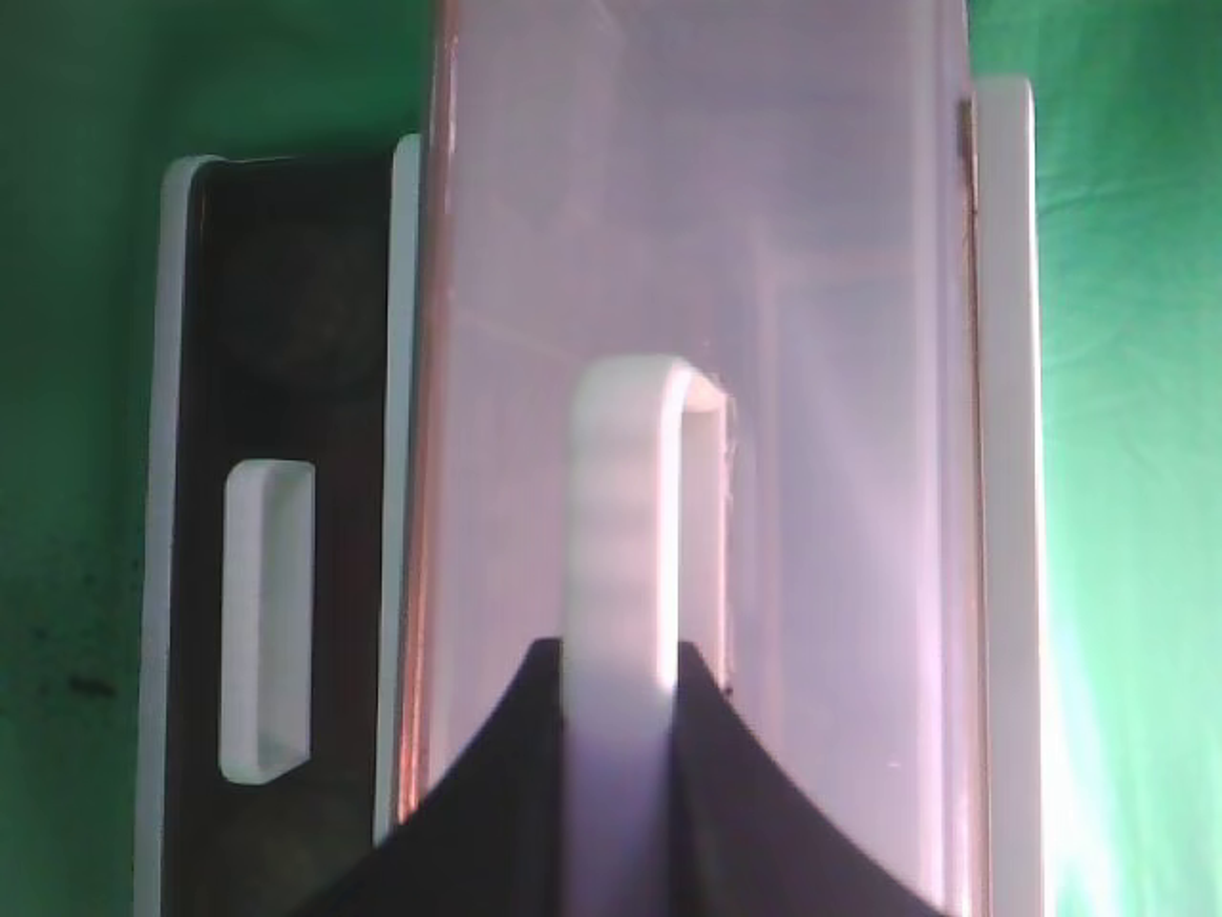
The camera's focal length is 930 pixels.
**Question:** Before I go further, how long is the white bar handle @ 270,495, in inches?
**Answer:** 3.7 in or so.

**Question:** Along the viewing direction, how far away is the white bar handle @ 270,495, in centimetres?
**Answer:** The white bar handle @ 270,495 sits about 27.1 cm away.

